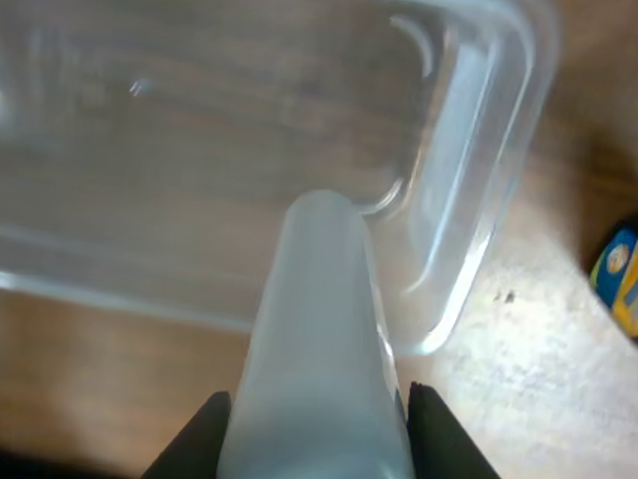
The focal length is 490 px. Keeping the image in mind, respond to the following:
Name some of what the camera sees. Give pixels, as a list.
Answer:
- bottle (319, 346)

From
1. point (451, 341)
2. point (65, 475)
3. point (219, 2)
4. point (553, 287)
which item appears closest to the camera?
point (219, 2)

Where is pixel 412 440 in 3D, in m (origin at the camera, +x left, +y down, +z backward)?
(-0.015, 0.032, -0.078)

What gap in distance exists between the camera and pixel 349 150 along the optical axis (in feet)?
0.85

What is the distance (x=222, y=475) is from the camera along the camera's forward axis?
7.0 cm

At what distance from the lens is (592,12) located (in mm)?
223

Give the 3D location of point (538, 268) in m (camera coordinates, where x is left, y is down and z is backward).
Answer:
(-0.126, 0.016, -0.285)

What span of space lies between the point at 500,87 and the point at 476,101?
0.01 metres

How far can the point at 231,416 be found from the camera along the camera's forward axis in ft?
0.27

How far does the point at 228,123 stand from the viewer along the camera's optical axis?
257 millimetres

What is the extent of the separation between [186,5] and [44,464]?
1.272ft

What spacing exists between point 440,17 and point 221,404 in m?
0.21

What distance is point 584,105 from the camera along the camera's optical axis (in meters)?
0.24

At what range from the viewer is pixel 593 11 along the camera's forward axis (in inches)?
8.78

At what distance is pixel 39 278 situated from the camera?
0.31m

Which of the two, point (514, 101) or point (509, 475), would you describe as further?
point (509, 475)

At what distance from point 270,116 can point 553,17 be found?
140 mm

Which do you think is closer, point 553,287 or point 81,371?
point 553,287
